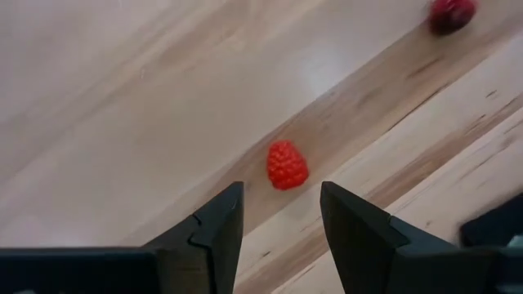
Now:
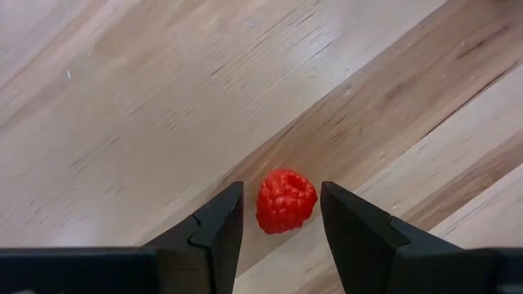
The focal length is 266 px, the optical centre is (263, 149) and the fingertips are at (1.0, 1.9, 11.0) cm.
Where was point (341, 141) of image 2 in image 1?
[328, 131]
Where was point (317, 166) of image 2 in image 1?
[310, 148]
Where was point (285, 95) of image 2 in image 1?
[289, 97]
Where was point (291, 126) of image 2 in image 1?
[292, 119]
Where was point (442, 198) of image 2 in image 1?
[402, 178]
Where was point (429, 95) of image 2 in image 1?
[390, 101]
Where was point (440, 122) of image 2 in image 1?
[398, 121]
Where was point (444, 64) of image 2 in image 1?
[399, 81]
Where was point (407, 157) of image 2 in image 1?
[375, 145]
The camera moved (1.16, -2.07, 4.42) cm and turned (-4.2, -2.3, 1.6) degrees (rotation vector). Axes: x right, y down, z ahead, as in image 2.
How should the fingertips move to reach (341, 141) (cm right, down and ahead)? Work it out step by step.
In image 1: (328, 131)
Lens distortion: small
Corrected for the turn = (328, 131) rotated by (4.2, 2.3, -1.6) degrees = (339, 109)
Disparity in y = 109 - 141 = -32 px
Pixels from centre = 109 - 149 = -40 px
Depth = (focal length · move down - pixels from centre · move ahead) / disparity = (266 · (-2.07) - (-40) · 4.42) / (-32) = (-550.62 - (-176.8)) / (-32) = -373.82 / (-32) = 11.7 cm
Right of the camera = (x - centre x) · depth / focal length = (341 - 263) · 11.7 / 266 = 3.4 cm
Down from the camera = (y - centre y) · depth / focal length = (141 - 149) · 11.7 / 266 = -0.4 cm
Offset = (right, down, depth) - fingertips = (3.4, -0.4, 11.7) - (1.0, 1.9, 11.0) = (2.4, -2.3, 0.7) cm
Between the fingers? no
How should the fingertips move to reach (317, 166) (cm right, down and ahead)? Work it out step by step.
In image 1: (310, 148)
Lens distortion: small
Corrected for the turn = (310, 148) rotated by (4.2, 2.3, -1.6) degrees = (321, 127)
Disparity in y = 127 - 166 = -39 px
Pixels from centre = 127 - 149 = -22 px
Depth = (focal length · move down - pixels from centre · move ahead) / disparity = (266 · (-2.07) - (-22) · 4.42) / (-39) = (-550.62 - (-97.24)) / (-39) = -453.38 / (-39) = 11.6 cm
Right of the camera = (x - centre x) · depth / focal length = (317 - 263) · 11.6 / 266 = 2.4 cm
Down from the camera = (y - centre y) · depth / focal length = (166 - 149) · 11.6 / 266 = 0.7 cm
Offset = (right, down, depth) - fingertips = (2.4, 0.7, 11.6) - (1.0, 1.9, 11.0) = (1.4, -1.2, 0.6) cm
Between the fingers? maybe
